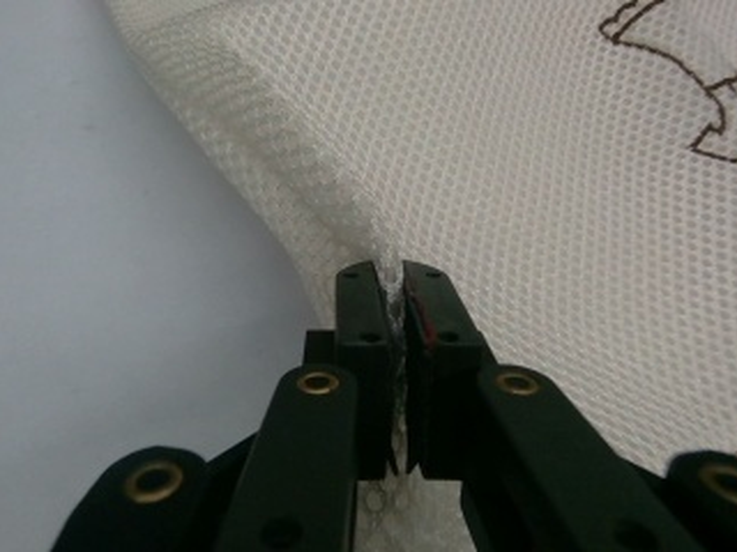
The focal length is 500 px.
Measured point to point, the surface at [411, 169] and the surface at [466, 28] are 6.9 cm apart.
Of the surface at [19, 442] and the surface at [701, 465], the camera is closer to the surface at [701, 465].
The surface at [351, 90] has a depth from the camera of 18.1 cm.
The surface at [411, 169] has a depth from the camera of 18.0 cm.
